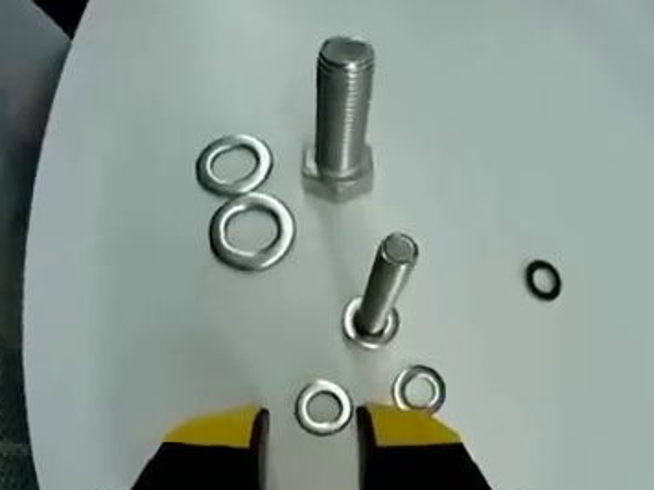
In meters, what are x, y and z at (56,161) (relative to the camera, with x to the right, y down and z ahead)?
(-0.154, -0.048, 0.180)

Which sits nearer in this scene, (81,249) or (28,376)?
(28,376)

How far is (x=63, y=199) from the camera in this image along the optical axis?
0.167 meters

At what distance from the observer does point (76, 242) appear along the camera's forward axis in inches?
6.11

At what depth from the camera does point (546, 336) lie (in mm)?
142

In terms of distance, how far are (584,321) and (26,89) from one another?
14.97 inches

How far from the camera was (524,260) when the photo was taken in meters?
0.158

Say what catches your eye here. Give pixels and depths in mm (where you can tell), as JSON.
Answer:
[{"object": "small steel washer", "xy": [323, 406], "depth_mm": 128}, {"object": "white table", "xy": [638, 126]}, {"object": "thick bolt", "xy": [341, 135], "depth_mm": 140}, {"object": "thin threaded stud", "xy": [380, 288], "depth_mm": 104}, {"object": "black O-ring", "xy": [542, 280]}]

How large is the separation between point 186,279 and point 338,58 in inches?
3.99

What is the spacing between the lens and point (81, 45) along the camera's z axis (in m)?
0.242

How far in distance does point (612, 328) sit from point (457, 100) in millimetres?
149

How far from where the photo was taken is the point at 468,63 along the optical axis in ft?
0.746

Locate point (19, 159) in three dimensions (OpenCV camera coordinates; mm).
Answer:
(-208, -58, 200)

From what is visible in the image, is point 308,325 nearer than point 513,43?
Yes

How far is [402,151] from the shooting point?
0.607 ft

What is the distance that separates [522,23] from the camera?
26.9cm

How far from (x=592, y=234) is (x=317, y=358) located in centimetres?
14.9

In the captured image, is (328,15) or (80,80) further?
(328,15)
